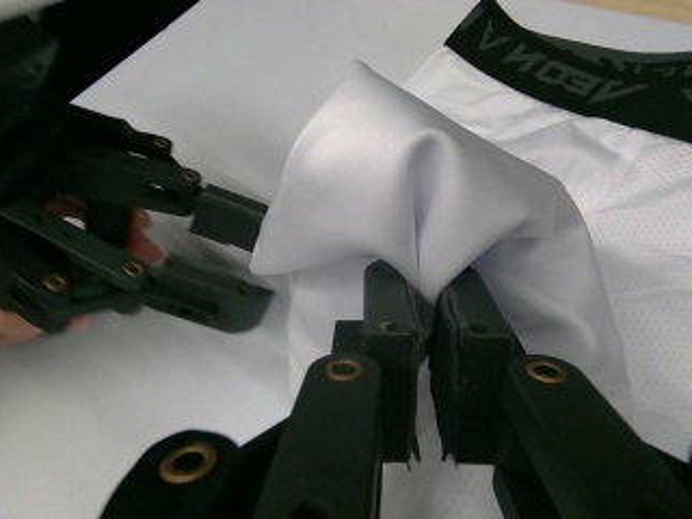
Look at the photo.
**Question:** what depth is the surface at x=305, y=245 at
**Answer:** 12.4 cm.

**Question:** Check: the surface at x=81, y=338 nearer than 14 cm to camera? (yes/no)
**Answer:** No.

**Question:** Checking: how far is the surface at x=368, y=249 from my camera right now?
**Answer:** 10.8 cm.

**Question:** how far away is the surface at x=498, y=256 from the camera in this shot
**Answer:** 11.4 cm.

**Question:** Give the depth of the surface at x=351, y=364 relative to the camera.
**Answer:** 7.1 cm.

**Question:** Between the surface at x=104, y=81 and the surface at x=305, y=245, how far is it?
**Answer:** 33.2 cm.

